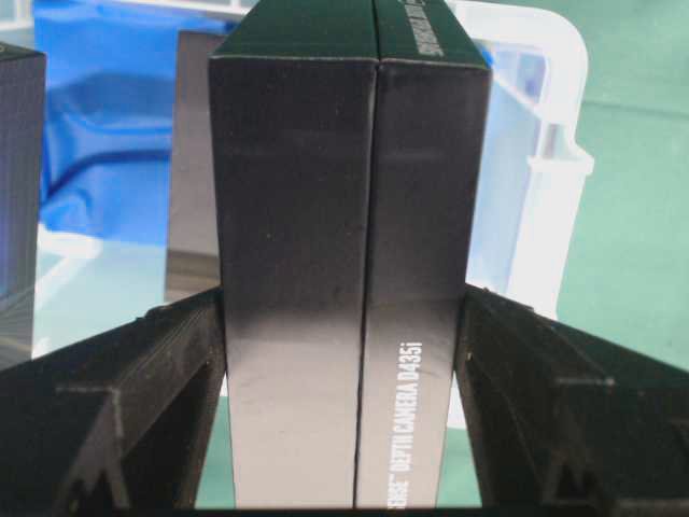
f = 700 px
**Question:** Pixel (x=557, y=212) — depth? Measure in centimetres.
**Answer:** 30.2 cm

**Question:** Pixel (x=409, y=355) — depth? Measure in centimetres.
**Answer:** 15.1 cm

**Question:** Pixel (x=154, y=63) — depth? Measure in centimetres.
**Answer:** 47.0 cm

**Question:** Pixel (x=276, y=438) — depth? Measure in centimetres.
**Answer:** 16.3 cm

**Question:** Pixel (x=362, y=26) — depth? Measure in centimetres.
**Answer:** 14.1 cm

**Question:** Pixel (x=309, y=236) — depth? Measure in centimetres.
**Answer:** 13.6 cm

